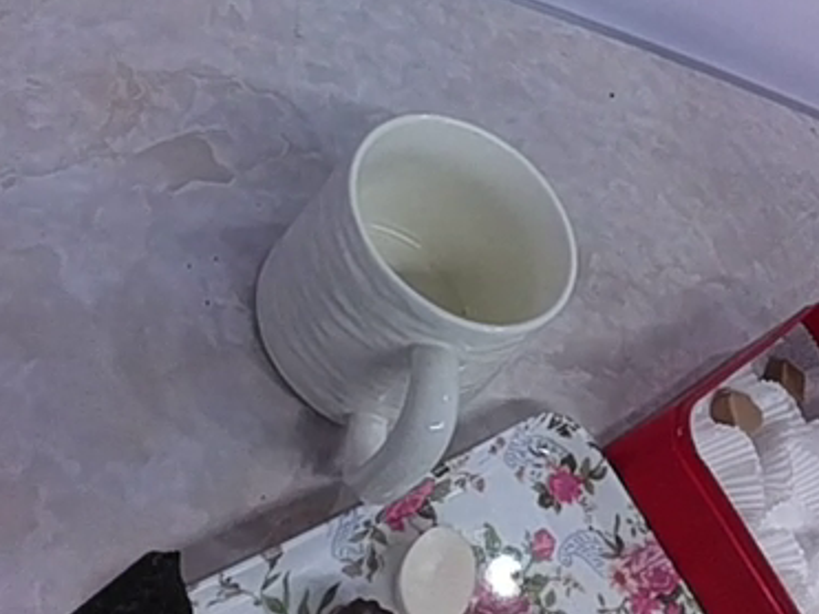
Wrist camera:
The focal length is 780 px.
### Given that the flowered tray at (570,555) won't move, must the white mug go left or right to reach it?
right

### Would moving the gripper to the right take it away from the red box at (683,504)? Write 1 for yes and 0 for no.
0

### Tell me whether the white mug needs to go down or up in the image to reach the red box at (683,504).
down

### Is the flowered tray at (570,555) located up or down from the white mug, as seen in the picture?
down

